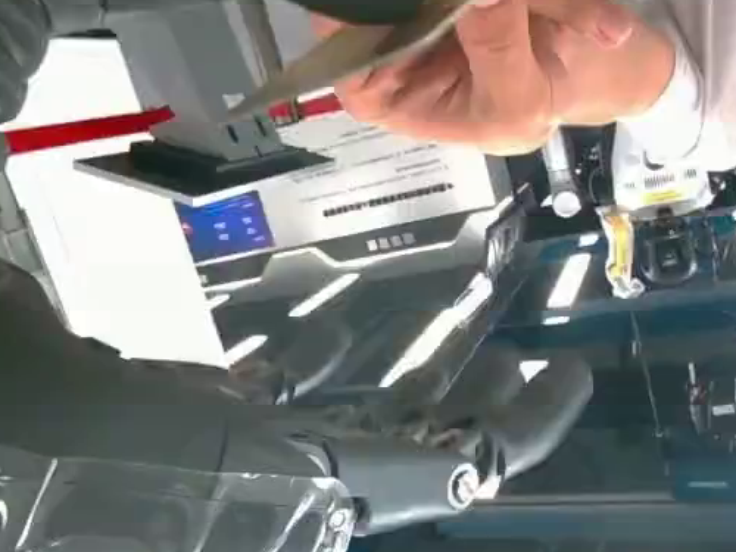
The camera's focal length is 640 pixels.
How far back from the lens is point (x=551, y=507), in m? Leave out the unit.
2.168
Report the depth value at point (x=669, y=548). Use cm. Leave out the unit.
197.4
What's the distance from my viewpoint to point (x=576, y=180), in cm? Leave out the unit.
194.8
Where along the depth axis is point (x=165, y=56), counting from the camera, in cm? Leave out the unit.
130.9
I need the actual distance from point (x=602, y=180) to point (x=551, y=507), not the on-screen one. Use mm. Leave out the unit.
1135
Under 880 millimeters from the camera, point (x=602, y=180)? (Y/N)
N
